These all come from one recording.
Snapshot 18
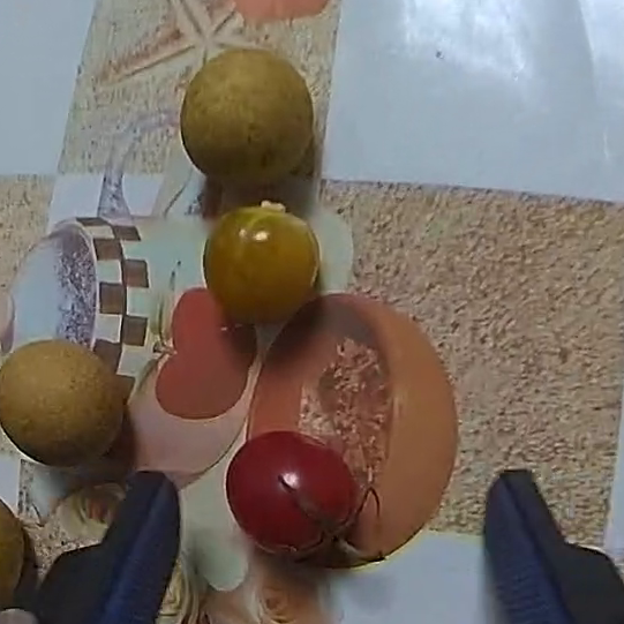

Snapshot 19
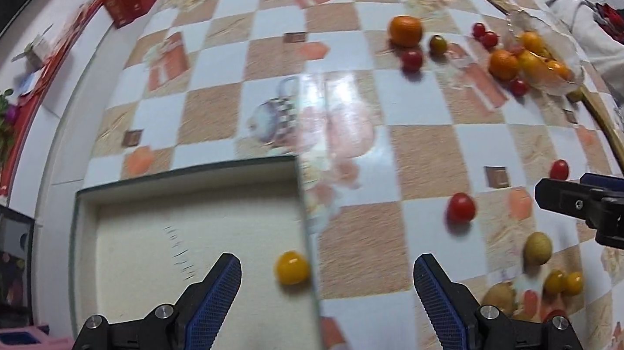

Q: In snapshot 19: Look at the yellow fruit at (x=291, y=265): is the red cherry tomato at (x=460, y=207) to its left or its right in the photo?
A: Right
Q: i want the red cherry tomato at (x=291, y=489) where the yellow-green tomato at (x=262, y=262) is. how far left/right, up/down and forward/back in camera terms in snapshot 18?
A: 0.5 centimeters to the left, then 3.9 centimeters up, then 0.6 centimeters forward
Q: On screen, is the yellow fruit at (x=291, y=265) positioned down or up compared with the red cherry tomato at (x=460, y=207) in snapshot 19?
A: Down
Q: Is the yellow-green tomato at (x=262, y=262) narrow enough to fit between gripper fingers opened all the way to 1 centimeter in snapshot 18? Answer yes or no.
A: No
